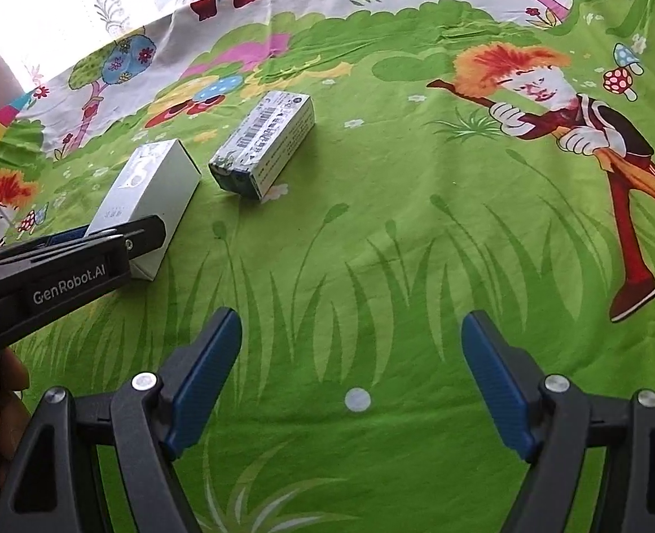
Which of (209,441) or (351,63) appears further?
(351,63)

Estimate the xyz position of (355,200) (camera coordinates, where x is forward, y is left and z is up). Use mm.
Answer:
(181, -15, 35)

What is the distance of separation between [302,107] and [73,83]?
1.551 ft

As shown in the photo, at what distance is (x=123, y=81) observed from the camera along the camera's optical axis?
0.375 m

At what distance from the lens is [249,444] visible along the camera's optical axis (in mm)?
129

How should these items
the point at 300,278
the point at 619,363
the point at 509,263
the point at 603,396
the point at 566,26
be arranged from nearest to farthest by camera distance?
the point at 603,396 < the point at 619,363 < the point at 509,263 < the point at 300,278 < the point at 566,26

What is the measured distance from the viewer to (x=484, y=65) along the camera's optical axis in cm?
22.7

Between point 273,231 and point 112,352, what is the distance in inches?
4.67

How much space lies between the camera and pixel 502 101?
20.0cm

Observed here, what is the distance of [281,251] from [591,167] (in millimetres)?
183

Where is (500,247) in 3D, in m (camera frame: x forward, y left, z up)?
(0.147, -0.080, 0.007)

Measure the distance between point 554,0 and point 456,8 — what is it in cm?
12.2

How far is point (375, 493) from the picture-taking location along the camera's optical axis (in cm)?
10.9

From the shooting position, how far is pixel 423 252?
156 mm

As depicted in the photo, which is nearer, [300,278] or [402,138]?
[300,278]

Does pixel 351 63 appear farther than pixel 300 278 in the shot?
Yes

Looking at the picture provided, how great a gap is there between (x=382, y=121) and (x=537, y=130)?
4.09 inches

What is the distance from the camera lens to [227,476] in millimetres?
123

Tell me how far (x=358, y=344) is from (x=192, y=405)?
0.077 m

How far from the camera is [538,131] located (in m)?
0.177

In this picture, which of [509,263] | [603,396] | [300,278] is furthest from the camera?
[300,278]

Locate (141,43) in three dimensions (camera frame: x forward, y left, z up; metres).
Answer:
(0.373, 0.281, 0.309)

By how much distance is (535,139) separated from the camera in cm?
17.4
